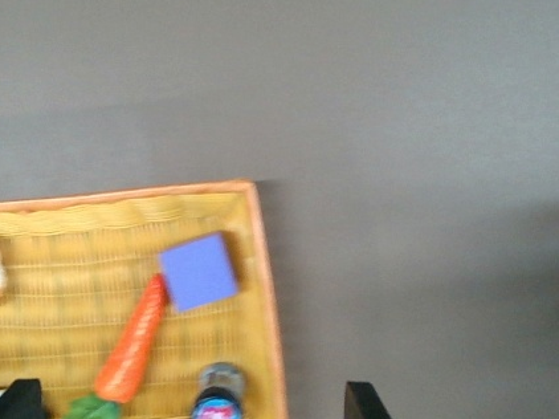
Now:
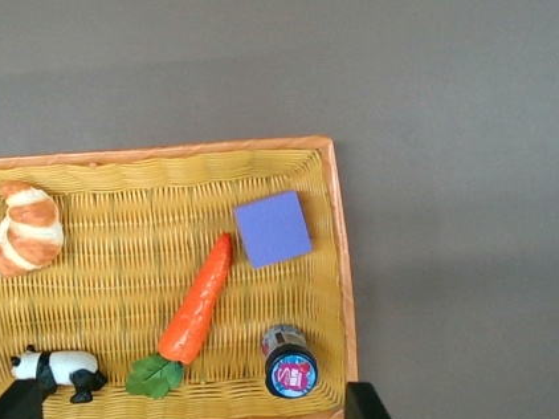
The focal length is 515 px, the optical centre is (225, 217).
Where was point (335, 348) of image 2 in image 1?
[264, 388]
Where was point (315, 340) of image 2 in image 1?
[249, 378]
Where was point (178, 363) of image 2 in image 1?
[113, 403]
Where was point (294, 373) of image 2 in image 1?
[218, 416]
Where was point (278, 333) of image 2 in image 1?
[212, 373]
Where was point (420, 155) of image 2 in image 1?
[356, 191]
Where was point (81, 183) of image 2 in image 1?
[20, 227]
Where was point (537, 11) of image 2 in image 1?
[473, 41]
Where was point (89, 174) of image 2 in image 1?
[24, 219]
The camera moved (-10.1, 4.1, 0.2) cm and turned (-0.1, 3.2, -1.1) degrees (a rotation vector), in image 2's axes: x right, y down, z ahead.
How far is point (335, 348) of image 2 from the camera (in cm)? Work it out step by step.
In image 1: (264, 388)
Lens distortion: small
Corrected for the turn = (264, 388) rotated by (0.1, -3.2, 1.1) degrees = (232, 387)
Parallax in x = 232 - 335 = -103 px
Pixels from centre = 232 - 225 = 7 px
Depth = (focal length * move right - pixels from centre * move ahead) / parallax = (515 * (-10.1) - 7 * 0.2) / (-103) = (-5201.5 - 1.4) / (-103) = -5202.9 / (-103) = 50.5 cm
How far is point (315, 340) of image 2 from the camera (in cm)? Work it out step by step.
In image 1: (249, 378)
Lens distortion: small
Corrected for the turn = (249, 378) rotated by (0.1, -3.2, 1.1) degrees = (217, 377)
Parallax in x = 217 - 315 = -98 px
Pixels from centre = 217 - 225 = -8 px
Depth = (focal length * move right - pixels from centre * move ahead) / parallax = (515 * (-10.1) - (-8) * 0.2) / (-98) = (-5201.5 - (-1.6)) / (-98) = -5199.9 / (-98) = 53.1 cm
